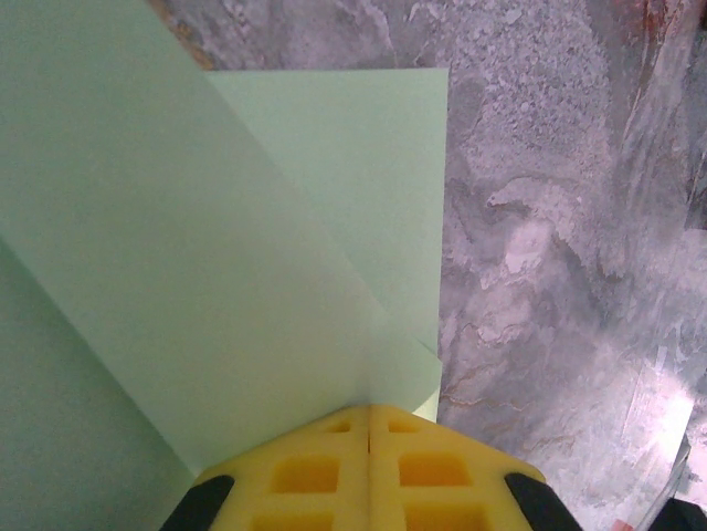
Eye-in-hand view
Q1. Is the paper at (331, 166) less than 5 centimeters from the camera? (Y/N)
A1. N

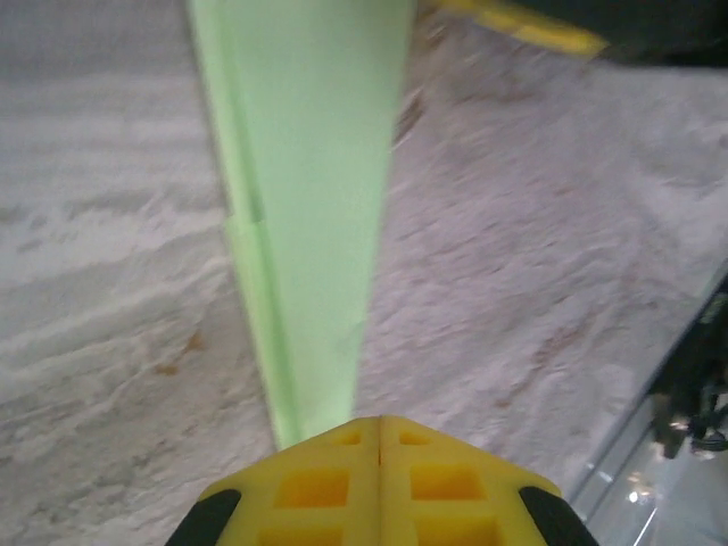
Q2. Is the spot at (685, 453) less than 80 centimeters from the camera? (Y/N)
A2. Y

